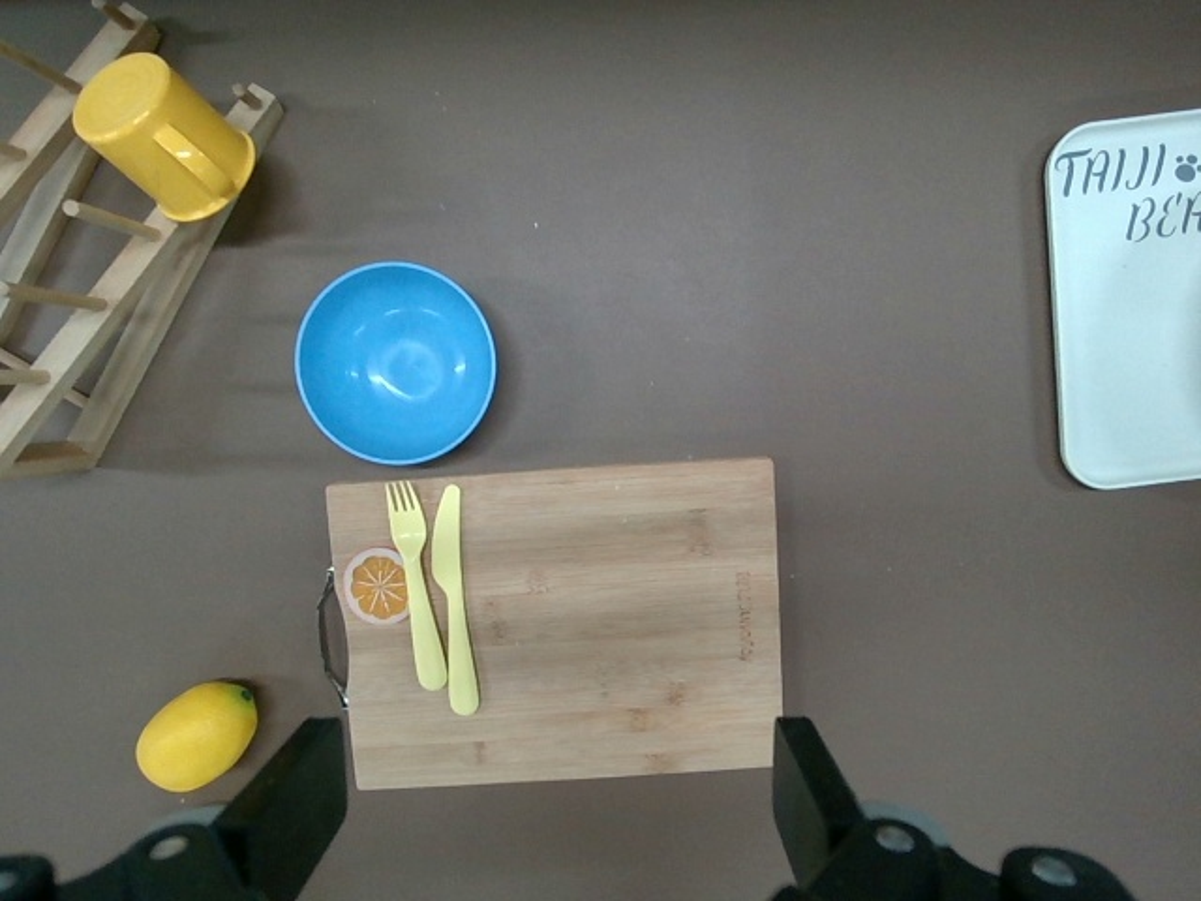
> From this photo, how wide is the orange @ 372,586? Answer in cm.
about 5 centimeters
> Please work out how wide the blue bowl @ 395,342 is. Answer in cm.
about 13 centimeters
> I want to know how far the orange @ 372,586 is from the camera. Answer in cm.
about 54 centimeters
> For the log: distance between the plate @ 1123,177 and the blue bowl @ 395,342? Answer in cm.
about 54 centimeters
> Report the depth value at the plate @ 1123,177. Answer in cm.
about 52 centimeters
